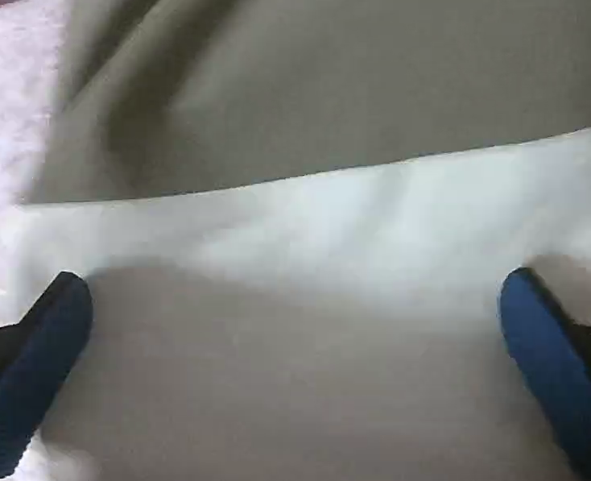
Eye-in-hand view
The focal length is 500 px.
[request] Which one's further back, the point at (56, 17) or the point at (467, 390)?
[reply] the point at (56, 17)
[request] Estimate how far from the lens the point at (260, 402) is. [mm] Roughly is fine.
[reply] 119 millimetres
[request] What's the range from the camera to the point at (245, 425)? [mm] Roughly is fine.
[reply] 116 millimetres
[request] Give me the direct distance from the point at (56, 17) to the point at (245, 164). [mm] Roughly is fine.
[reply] 175 millimetres
